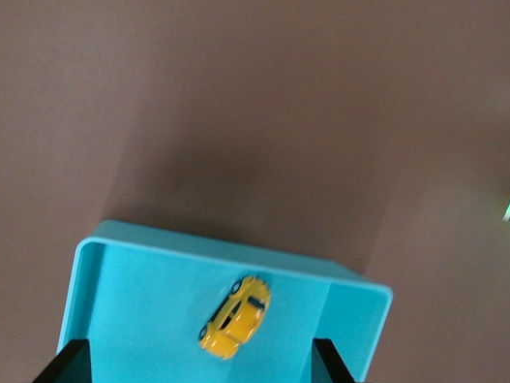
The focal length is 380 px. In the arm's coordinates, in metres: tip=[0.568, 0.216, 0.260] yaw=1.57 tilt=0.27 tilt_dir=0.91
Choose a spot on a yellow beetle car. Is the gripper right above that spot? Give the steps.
Yellow beetle car: pixel (232, 326)
Spot straight below the gripper: (165, 202)
Error right in the image ~ 0.065 m
Error up in the image ~ -0.139 m
Image right, in the arm's axes = (cos(yaw), sin(yaw)) = (cos(1.57), sin(1.57)) = (0.001, 1.000)
Image up, in the arm's axes = (-sin(yaw), cos(yaw)) = (-1.000, 0.001)
Move = error right * image right + error up * image up = 0.065 * (0.001, 1.000) + (-0.139) * (-1.000, 0.001) = (0.139, 0.065) m
Goal = tip + move = (0.568, 0.216) + (0.139, 0.065) = (0.707, 0.281) m
Length of the move = sqrt(0.139**2 + 0.065**2) = 0.153 m
Lined up (within 0.02 m)? 0.153 >= 0.02, so no
